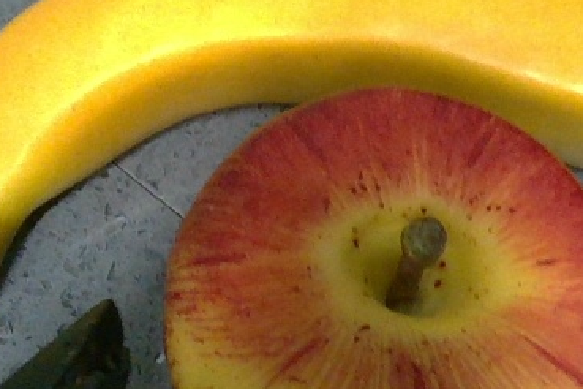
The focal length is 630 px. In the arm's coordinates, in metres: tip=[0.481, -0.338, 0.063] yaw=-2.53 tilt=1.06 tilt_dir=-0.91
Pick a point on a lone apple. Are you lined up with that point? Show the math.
Lone apple: pixel (395, 310)
Where the gripper would land if lowered straight down: (362, 310)
Error right in the image ≈ 0.003 m
Error up in the image ≈ -0.006 m
Image right, in the arm's axes = (cos(yaw), sin(yaw)) = (cos(-2.53), sin(-2.53)) = (-0.819, -0.574)
Image up, in the arm's axes = (-sin(yaw), cos(yaw)) = (0.574, -0.819)
Move = error right × image right + error up × image up = 0.003 × (-0.819, -0.574) + (-0.006) × (0.574, -0.819) = (-0.006, 0.003) m
New position = tip + move = (0.481, -0.338) + (-0.006, 0.003) = (0.475, -0.335) m
Distance to move = √((-0.006)² + 0.003²) = 0.007 m
Lined up (within 0.02 m)? 0.007 < 0.02, so yes
